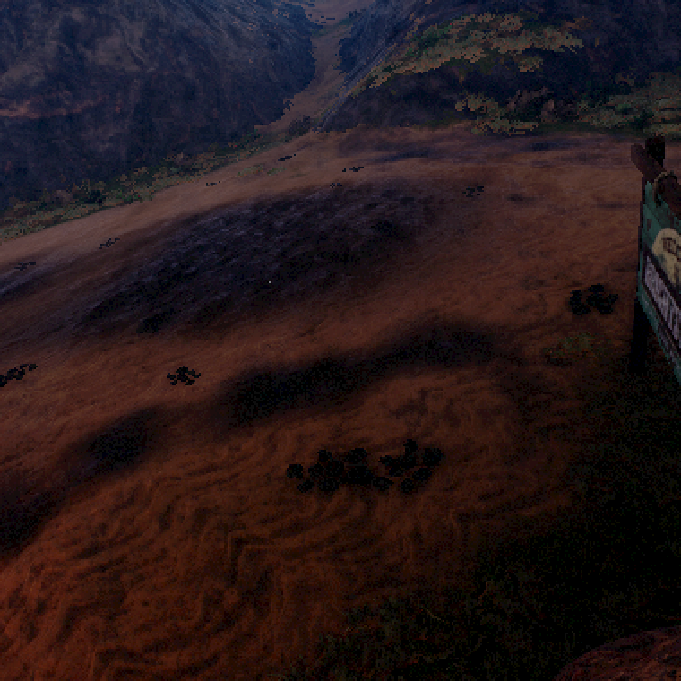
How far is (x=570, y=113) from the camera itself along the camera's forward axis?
57.6ft

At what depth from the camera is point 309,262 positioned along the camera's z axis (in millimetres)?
11511

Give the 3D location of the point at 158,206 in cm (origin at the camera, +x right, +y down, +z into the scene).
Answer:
(-623, -450, 1908)

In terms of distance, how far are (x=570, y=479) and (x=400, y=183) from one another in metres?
11.3

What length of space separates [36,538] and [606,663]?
519 centimetres

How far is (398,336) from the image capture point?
815cm

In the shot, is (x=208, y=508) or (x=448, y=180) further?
(x=448, y=180)

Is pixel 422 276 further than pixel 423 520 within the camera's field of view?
Yes

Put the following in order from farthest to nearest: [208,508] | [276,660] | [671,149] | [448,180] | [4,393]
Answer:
[448,180]
[671,149]
[4,393]
[208,508]
[276,660]

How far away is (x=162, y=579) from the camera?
4758 millimetres

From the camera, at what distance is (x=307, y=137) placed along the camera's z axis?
23.3m

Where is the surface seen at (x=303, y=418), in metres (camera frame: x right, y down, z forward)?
(-0.45, 0.93, 6.69)

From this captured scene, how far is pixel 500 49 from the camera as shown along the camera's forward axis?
20.3 m

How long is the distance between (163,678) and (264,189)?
1575cm

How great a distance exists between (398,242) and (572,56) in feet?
41.1

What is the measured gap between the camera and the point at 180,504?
18.2 feet

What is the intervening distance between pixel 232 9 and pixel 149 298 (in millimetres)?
31301

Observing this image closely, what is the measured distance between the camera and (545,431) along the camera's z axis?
19.4ft

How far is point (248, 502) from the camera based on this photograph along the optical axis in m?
5.45

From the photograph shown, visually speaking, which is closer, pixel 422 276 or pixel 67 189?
pixel 422 276

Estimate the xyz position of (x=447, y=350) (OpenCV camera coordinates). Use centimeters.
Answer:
(132, 15, 757)

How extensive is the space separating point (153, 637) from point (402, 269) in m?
7.38

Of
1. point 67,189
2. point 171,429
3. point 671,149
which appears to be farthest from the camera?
point 67,189
